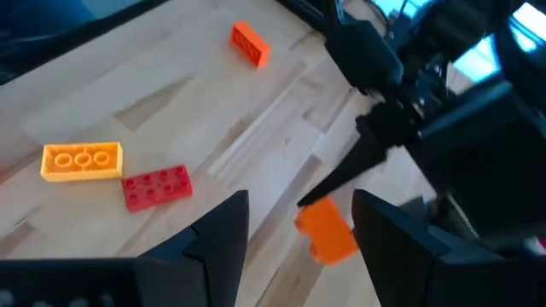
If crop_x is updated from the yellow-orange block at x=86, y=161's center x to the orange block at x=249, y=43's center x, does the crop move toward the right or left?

Right

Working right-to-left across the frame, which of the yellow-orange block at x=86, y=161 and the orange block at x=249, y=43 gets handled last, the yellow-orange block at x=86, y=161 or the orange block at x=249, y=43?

The yellow-orange block

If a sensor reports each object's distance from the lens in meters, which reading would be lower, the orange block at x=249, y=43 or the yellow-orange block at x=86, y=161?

The yellow-orange block

